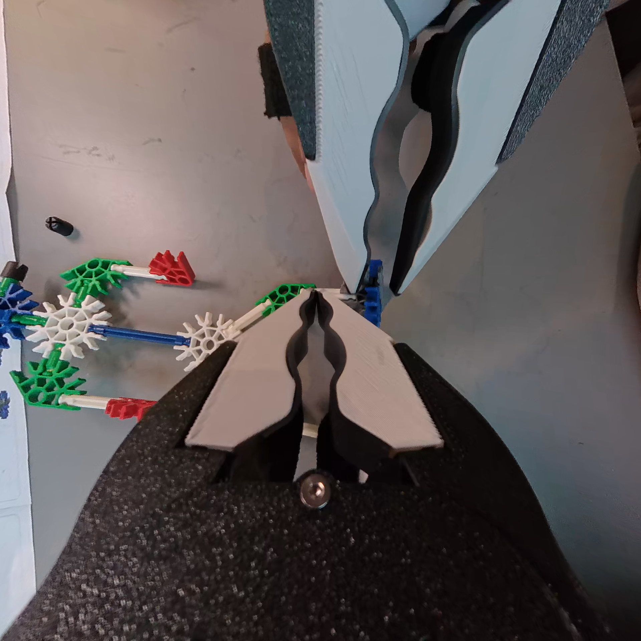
<question>hey which is further back, the spot at pixel column 449, row 400 or the spot at pixel column 132, row 177</question>
<answer>the spot at pixel column 132, row 177</answer>
<question>hey which is further back, the spot at pixel column 574, row 15 or the spot at pixel column 634, row 171</question>
<answer>the spot at pixel column 634, row 171</answer>
<question>hey which is further back, the spot at pixel column 341, row 19 or the spot at pixel column 505, row 240</question>
<answer>the spot at pixel column 505, row 240</answer>
<question>depth from camera for the spot at pixel column 347, row 426</question>
<answer>7.0 cm</answer>
<question>Taking depth into account, what's the distance between the spot at pixel column 574, row 15 and the spot at pixel column 505, row 240?</question>
<answer>11.4 cm</answer>
<question>Not the pixel distance, the real one: how far is the spot at pixel column 347, row 426 from the spot at pixel column 634, row 171?</question>
<answer>25.7 cm</answer>
<question>Any idea how far the spot at pixel column 449, row 400 is from the spot at pixel column 132, row 177?</question>
<answer>21.8 cm</answer>
